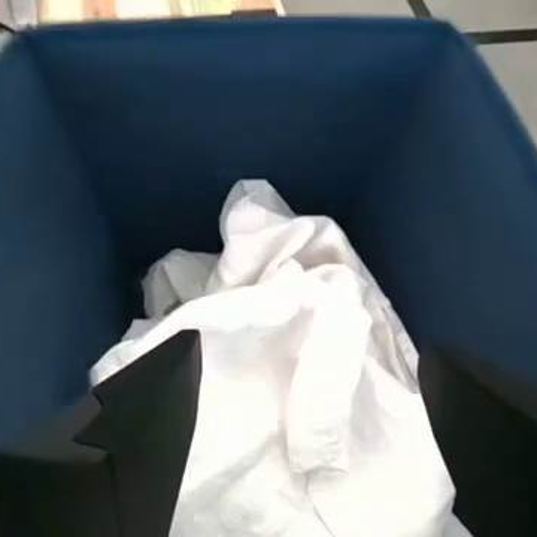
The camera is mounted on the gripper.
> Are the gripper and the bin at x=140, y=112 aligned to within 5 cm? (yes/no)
No
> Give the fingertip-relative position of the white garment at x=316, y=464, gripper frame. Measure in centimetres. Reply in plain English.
Approximately 1.6 cm right, 13.5 cm down and 11.3 cm forward.
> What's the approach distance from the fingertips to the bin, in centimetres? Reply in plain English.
Around 22.5 cm to go.
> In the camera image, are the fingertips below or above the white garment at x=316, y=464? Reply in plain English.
The fingertips appear above the white garment at x=316, y=464 in the camera image.
